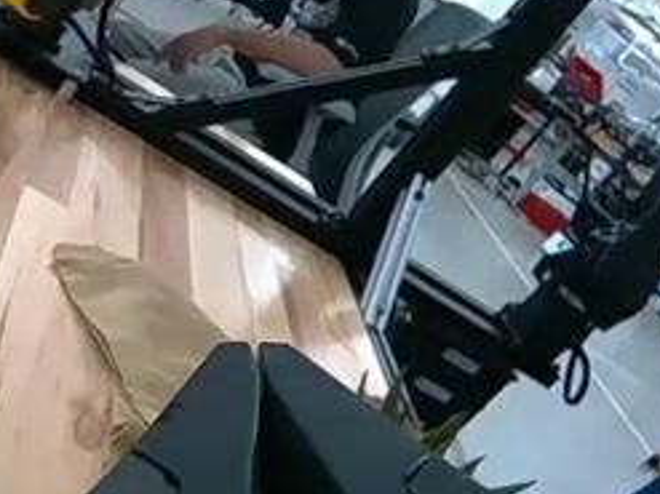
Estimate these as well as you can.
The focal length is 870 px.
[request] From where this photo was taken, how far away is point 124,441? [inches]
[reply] 16
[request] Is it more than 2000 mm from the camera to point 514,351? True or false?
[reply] false
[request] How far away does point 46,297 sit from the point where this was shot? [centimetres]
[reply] 46
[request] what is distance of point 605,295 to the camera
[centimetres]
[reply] 90
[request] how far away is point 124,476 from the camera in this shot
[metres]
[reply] 0.07
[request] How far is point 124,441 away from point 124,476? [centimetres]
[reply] 36
